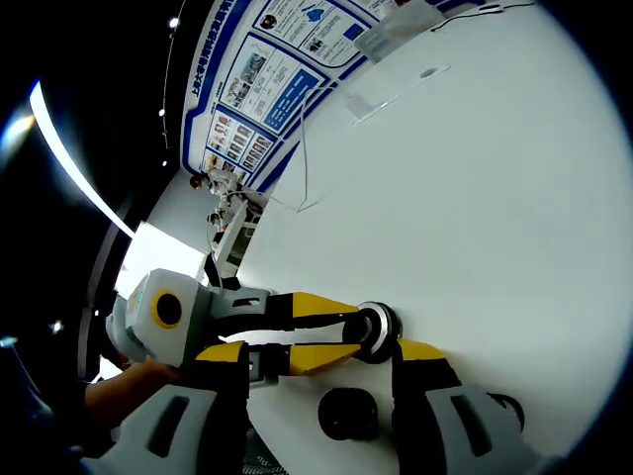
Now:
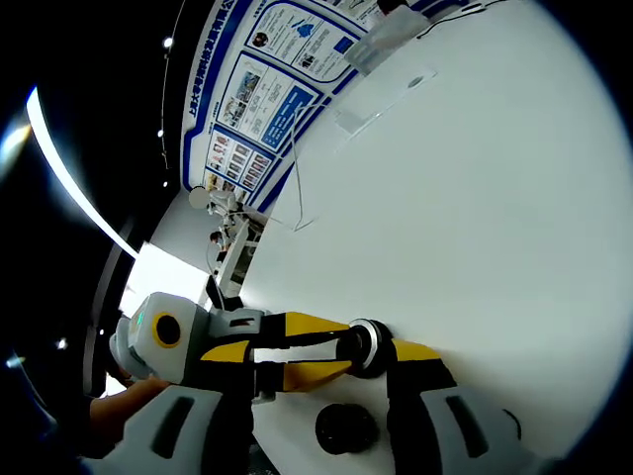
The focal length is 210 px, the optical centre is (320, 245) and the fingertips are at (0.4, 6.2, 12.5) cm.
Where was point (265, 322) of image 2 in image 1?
[271, 302]
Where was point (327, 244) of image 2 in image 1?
[333, 226]
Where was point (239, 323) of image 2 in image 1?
[243, 303]
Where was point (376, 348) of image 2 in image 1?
[386, 332]
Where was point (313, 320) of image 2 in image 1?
[321, 301]
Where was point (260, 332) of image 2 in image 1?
[266, 312]
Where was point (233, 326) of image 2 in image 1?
[237, 306]
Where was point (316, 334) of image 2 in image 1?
[325, 316]
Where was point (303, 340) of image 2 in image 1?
[309, 322]
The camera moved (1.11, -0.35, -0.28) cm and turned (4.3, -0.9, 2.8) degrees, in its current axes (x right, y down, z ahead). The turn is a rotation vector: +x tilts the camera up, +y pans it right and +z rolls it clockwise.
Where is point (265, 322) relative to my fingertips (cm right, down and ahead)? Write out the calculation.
Match in image 1: (271, 302)
Lens distortion: too large to triangulate
Estimated depth ≈ 15.3 cm
Right of the camera ≈ -4.3 cm
Down from the camera ≈ 6.0 cm
From the fingertips = (right, down, depth) - fingertips = (-4.3, 6.0, 15.3) - (0.4, 6.2, 12.5) = (-4.7, -0.2, 2.8) cm
Would closing now pinch that exact spot? no
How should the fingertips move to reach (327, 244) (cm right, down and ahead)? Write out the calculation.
Match in image 1: (333, 226)
Lens distortion: small
Without the rotation = (333, 226) rotated by (-4.3, 0.9, -2.8) degrees = (336, 241)
Parallax in x = 336 - 327 = 9 px, too small to triangulate
Estimated depth ≈ 27.7 cm
Right of the camera = (x - centre x) * depth / focal length = (327 - 320) * 27.7 / 210 = 0.9 cm
Down from the camera = (y - centre y) * depth / focal length = (244 - 245) * 27.7 / 210 = -0.1 cm
From the fingertips = (right, down, depth) - fingertips = (0.9, -0.1, 27.7) - (0.4, 6.2, 12.5) = (0.5, -6.3, 15.2) cm
Would closing now pinch that exact spot? no
